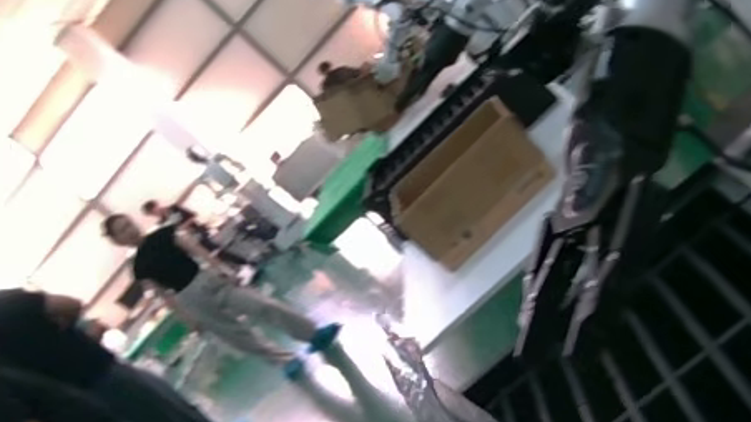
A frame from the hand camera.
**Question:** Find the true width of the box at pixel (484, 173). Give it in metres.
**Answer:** Width-wise, the box at pixel (484, 173) comes in at 0.304m.

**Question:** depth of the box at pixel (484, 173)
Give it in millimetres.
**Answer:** The distance between the lens and the box at pixel (484, 173) is 1268mm.

